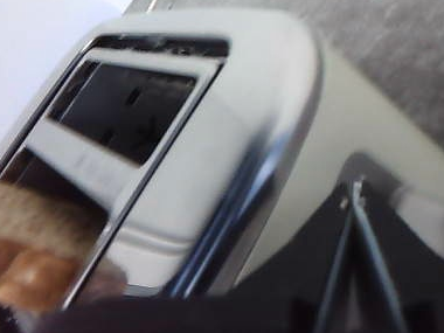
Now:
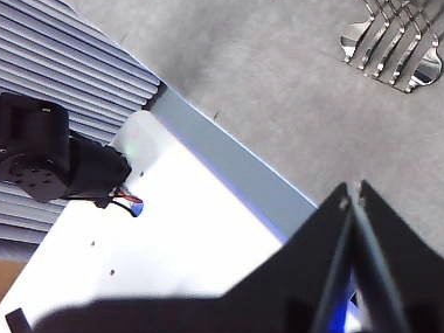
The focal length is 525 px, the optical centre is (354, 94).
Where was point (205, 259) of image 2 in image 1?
out of view
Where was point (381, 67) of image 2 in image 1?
out of view
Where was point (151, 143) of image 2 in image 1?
out of view
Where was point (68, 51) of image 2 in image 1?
out of view
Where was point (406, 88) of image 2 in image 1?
out of view
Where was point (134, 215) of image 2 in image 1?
out of view
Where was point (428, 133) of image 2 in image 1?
out of view
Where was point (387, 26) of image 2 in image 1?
out of view
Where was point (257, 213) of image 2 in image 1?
out of view
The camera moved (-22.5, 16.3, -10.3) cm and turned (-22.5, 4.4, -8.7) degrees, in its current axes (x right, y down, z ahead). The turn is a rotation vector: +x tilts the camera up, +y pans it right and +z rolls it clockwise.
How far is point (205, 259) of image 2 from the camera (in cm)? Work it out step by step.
Match in image 1: out of view, so can't triangulate
Depth: about 50.6 cm
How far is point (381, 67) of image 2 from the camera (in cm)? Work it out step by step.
Match in image 1: out of view, so can't triangulate
Depth: about 48.1 cm
